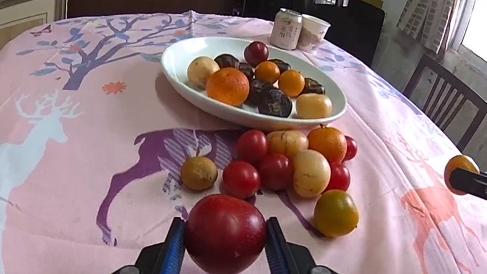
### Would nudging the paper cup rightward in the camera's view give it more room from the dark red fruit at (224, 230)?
Yes.

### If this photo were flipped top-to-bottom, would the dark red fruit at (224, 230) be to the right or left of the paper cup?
Left.

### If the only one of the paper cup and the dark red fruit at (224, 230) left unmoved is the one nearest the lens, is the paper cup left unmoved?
No.

